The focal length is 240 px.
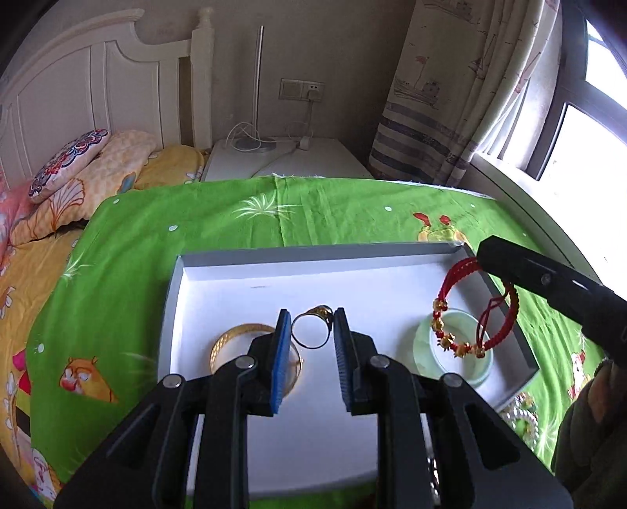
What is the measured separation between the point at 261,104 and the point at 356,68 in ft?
1.336

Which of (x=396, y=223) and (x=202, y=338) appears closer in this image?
(x=202, y=338)

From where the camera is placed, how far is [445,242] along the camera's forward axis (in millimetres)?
232

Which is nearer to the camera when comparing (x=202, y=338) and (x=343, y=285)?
(x=202, y=338)

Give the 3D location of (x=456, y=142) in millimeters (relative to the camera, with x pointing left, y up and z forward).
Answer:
(-380, 305, 503)

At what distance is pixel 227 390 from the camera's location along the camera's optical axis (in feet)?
0.210

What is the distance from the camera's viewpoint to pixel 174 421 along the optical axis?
0.162ft

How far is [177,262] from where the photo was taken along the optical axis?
16.6 cm

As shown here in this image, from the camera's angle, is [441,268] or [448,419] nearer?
[448,419]

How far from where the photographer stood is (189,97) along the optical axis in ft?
2.144

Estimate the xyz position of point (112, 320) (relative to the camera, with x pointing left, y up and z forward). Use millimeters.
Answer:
(170, -54, 147)

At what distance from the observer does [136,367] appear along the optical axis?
0.129 metres

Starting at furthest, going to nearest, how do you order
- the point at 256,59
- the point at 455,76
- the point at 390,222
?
the point at 256,59, the point at 455,76, the point at 390,222

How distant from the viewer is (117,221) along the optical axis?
0.230m

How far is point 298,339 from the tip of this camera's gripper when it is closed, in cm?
4.5

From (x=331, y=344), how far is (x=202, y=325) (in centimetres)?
9.7

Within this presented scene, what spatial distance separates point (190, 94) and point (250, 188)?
27.89 inches

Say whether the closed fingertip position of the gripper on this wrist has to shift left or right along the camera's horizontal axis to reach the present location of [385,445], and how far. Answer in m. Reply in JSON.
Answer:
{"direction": "right", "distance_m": 0.019}

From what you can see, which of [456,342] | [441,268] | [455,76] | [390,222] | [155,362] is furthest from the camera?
[455,76]

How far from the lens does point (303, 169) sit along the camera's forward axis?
0.684 m

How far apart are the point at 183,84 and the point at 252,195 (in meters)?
0.741

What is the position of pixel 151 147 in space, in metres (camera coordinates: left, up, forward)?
(0.589, 0.401, 0.667)

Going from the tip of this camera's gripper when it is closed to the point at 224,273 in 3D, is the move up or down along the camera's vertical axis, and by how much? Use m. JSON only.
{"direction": "up", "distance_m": 0.021}

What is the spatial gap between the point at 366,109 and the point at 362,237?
0.874 meters

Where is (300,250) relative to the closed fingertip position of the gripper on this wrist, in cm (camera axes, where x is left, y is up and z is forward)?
(1.0, 4.1, 7.3)

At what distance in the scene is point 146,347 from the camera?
14.2cm

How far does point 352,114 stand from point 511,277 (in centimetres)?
100.7
